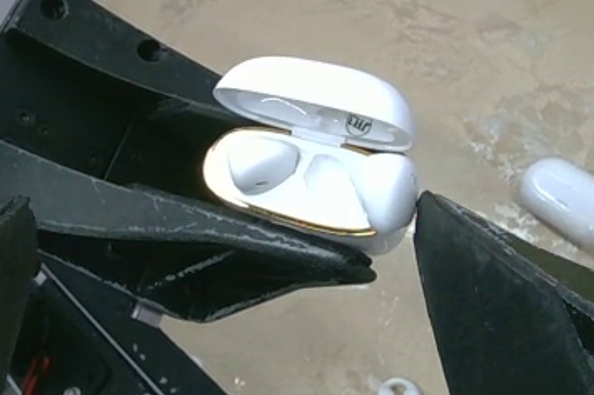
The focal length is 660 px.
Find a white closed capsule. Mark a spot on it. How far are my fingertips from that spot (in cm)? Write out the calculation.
Where the fingertips would meet: pixel (222, 209), depth: about 14.9 cm
White closed capsule: pixel (574, 204), depth: about 39.9 cm
Ahead = object depth - fingertip depth = 39.9 - 14.9 = 25.0 cm
Right of the fingertips: about 21.4 cm
Down from the fingertips: about 2.8 cm
Total distance = sqrt(ahead^2 + right^2 + down^2) = sqrt(25.0^2 + 21.4^2 + 2.8^2) = 33.0 cm
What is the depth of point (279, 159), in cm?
16.3
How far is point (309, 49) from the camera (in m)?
0.591
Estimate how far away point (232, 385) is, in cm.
48.5
